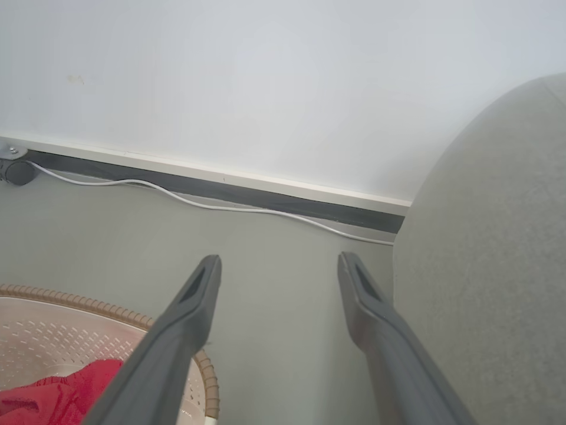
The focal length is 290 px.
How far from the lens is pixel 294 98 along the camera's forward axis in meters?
0.418

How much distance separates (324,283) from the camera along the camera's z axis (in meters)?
0.449

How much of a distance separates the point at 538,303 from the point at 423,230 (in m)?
0.143

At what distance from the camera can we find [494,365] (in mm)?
146

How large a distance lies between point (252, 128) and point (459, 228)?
1.132 ft

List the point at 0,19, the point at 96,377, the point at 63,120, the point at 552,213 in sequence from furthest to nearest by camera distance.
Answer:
the point at 63,120, the point at 0,19, the point at 96,377, the point at 552,213

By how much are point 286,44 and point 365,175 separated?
238mm

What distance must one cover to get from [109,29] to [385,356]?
512 millimetres

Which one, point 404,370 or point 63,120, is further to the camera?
point 63,120

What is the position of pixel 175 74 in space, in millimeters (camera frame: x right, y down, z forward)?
(-160, -206, 425)

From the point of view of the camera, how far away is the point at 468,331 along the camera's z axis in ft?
0.570

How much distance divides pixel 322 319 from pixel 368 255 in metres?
0.143

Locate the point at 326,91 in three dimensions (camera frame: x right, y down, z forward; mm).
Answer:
(60, -167, 401)

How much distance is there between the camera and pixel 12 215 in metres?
0.522

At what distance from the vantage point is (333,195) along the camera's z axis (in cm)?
52.4

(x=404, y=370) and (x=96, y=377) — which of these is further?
(x=96, y=377)

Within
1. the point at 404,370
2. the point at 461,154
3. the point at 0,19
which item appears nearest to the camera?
the point at 404,370

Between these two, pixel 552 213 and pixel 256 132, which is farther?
pixel 256 132

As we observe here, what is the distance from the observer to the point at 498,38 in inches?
12.47

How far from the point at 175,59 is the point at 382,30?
28.1 cm

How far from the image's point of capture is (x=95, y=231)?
50.5 centimetres

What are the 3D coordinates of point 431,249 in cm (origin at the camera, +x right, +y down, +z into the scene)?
(12.5, 3.1, 24.7)

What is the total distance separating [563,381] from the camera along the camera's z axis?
11.1 centimetres
